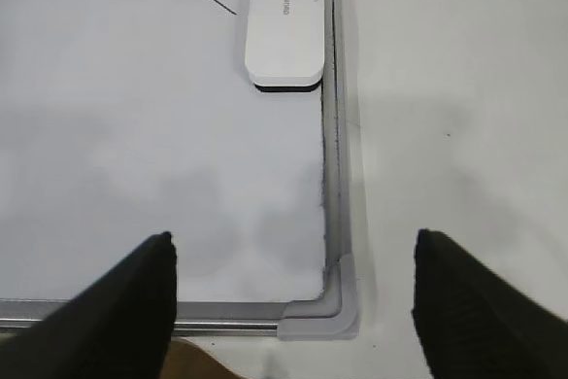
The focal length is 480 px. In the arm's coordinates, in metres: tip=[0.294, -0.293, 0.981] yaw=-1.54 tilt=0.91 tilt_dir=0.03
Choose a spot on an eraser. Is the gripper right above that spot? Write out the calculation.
Eraser: pixel (286, 24)
Where the gripper would land: (290, 352)
Gap right in the picture ≈ 0.001 m
Gap up in the picture ≈ 0.245 m
Picture right, in the arm's axes = (cos(yaw), sin(yaw)) = (cos(-1.54), sin(-1.54)) = (0.031, -1.000)
Picture up, in the arm's axes = (-sin(yaw), cos(yaw)) = (1.000, 0.031)
Move = gap right × picture right + gap up × picture up = 0.001 × (0.031, -1.000) + 0.245 × (1.000, 0.031) = (0.245, 0.007) m
Goal = tip + move = (0.294, -0.293) + (0.245, 0.007) = (0.539, -0.286) m
Length of the move = √(0.245² + 0.007²) = 0.245 m
Lined up (within 0.02 m)? 0.245 ≥ 0.02, so no
